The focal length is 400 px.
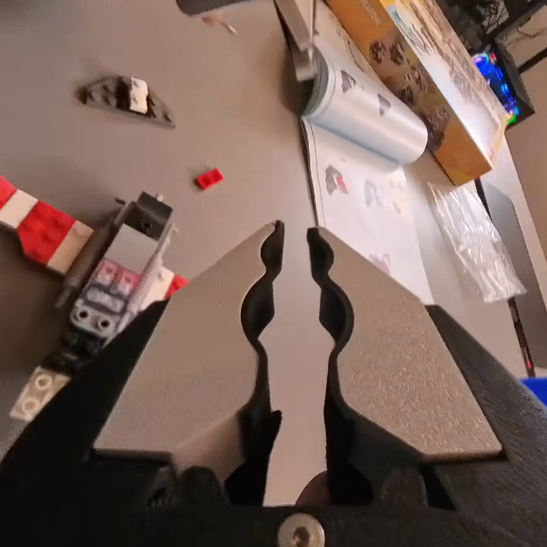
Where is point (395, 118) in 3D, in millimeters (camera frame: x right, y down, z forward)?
(109, -137, 340)

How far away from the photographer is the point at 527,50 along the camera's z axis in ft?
8.695

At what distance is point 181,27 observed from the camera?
27.2cm

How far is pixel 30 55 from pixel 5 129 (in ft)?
0.155

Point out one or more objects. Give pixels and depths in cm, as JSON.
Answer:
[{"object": "plastic bag", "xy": [470, 241], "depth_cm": 42.0}, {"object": "yellow box", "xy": [408, 65], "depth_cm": 40.8}]

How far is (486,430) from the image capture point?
67mm

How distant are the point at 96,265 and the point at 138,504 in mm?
132

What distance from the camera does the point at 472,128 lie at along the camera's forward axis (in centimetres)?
42.4

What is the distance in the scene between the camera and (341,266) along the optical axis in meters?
0.109

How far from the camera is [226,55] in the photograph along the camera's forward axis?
0.290 m

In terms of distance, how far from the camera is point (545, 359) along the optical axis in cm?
44.7

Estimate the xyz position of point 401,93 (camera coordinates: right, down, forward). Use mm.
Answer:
(145, -201, 429)

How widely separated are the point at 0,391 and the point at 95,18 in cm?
20.3

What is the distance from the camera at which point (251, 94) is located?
0.291 meters
